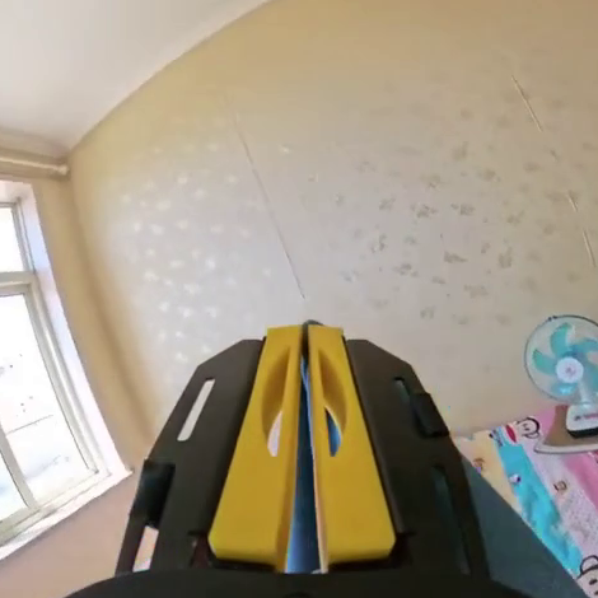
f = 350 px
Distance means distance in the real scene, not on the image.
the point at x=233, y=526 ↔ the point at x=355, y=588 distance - 26 mm
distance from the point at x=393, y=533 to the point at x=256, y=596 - 29 mm
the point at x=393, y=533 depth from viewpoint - 56 mm
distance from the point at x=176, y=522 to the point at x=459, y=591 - 53 mm
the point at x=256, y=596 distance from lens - 42 mm
